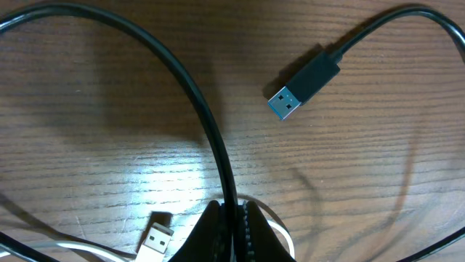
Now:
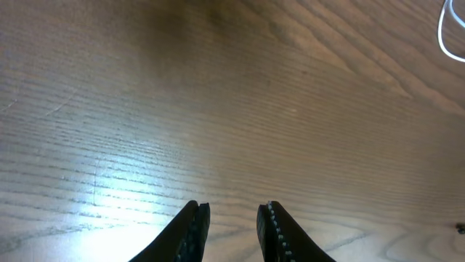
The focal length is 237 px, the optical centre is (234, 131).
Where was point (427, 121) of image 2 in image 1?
out of view
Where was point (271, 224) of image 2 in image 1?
on the gripper
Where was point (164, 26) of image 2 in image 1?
out of view
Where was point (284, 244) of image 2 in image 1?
on the gripper
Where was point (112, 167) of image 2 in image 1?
[97, 191]
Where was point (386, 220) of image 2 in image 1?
out of view
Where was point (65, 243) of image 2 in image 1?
out of view
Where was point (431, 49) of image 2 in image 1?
out of view
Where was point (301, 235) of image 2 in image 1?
on the gripper
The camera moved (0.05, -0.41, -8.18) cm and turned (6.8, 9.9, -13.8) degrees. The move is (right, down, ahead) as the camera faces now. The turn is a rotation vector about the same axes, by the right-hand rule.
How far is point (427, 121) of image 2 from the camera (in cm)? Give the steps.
Match in image 1: out of view, so can't triangulate
Estimated depth: about 30.5 cm
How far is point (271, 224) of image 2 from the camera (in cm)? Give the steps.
Match in image 1: it moves with the camera, so can't triangulate
Estimated depth: about 7.8 cm
